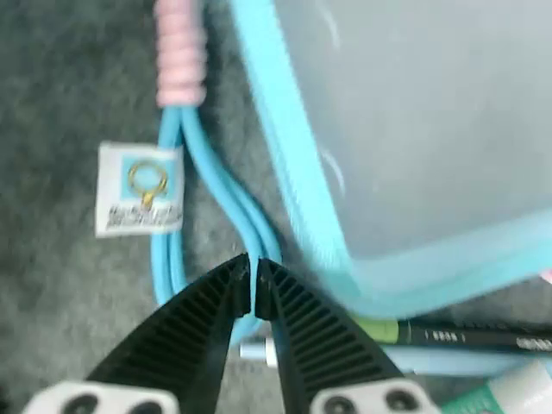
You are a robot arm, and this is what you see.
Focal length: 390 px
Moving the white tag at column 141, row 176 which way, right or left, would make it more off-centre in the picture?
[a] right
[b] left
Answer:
b
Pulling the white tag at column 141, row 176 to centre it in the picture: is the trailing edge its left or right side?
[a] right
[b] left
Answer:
b
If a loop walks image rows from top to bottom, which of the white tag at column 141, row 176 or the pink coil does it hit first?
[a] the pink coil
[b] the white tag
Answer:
a
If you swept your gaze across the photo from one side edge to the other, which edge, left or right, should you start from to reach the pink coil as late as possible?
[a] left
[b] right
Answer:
b
